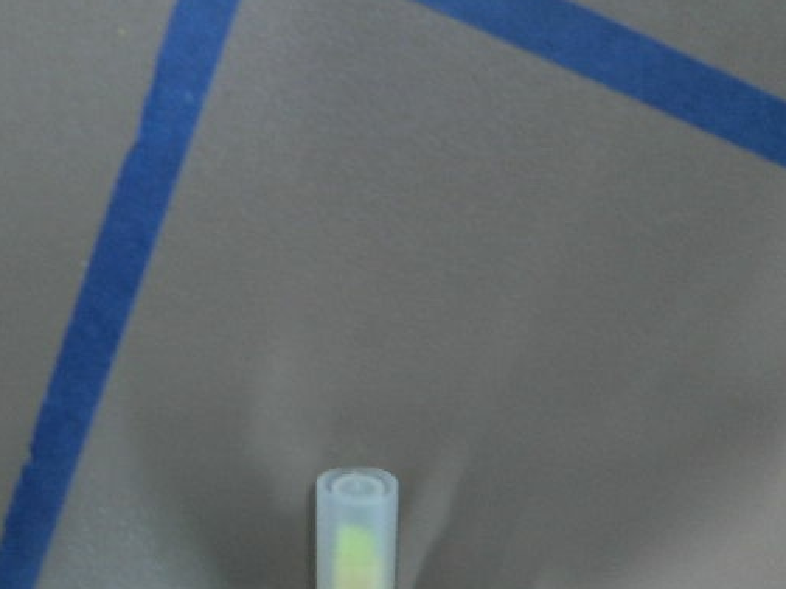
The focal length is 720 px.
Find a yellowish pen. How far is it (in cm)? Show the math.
Pixel: (359, 496)
Edges: (318, 586), (394, 587)
Span in pixels = sqrt((394 - 318)**2 + (587 - 586)**2) = 76 px
Real span ~ 1.5 cm
Distance from the camera = focal length * real span / span in pixels = 720 * 1.5 / 76 = 14.2 cm
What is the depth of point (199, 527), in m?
0.148
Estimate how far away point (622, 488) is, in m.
0.147
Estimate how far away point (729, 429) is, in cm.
14.4
